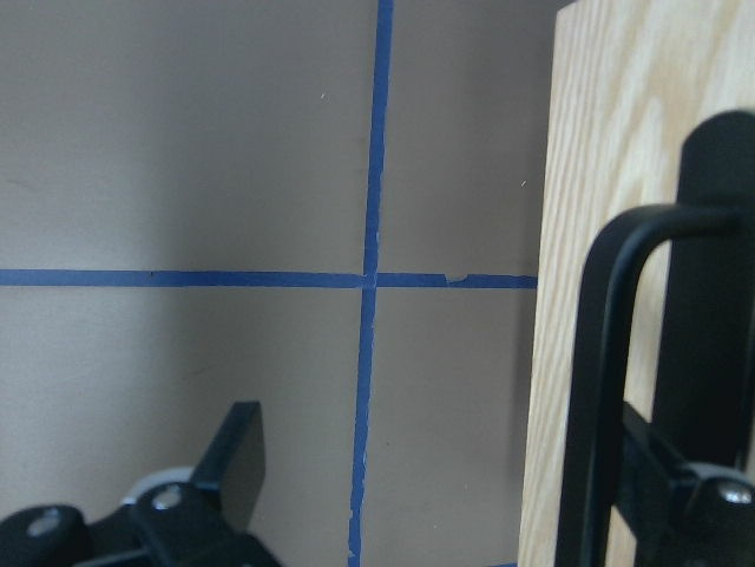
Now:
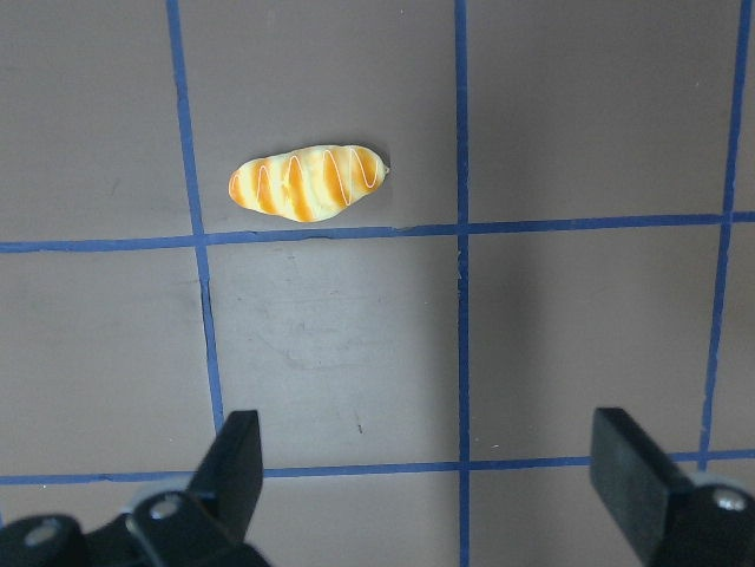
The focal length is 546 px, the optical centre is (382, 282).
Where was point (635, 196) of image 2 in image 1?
[242, 243]
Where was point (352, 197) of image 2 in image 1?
out of view
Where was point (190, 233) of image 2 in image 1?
out of view
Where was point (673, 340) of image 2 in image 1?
[304, 440]
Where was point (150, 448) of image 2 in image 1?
out of view
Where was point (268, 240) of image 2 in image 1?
out of view
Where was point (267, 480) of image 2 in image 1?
out of view
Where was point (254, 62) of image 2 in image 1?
out of view
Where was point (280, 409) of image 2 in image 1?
out of view
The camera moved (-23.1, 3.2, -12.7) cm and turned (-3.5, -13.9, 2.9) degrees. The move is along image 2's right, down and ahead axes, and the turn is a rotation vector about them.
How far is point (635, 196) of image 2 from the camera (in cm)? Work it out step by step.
In image 1: (242, 243)
Lens distortion: small
With the camera's turn undone = (242, 243) rotated by (3.5, 13.9, -2.9) degrees = (374, 215)
Disparity in x = 374 - 635 = -261 px
Pixels from centre = 374 - 382 = -8 px
Depth = (focal length * move right - pixels from centre * move ahead) / disparity = (546 * (-23.1) - (-8) * (-12.7)) / (-261) = (-12612.6 - 101.6) / (-261) = -12714.2 / (-261) = 48.7 cm
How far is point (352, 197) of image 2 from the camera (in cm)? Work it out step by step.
In image 1: out of view, so can't triangulate
Depth ~ 47.0 cm
